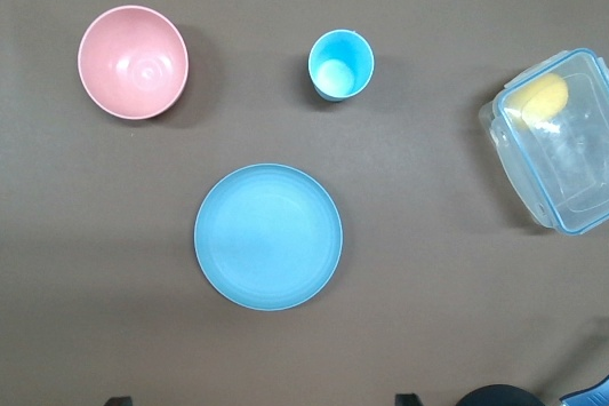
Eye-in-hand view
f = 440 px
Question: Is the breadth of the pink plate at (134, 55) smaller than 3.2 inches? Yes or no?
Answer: No

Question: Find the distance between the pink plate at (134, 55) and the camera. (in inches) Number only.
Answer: 22.6

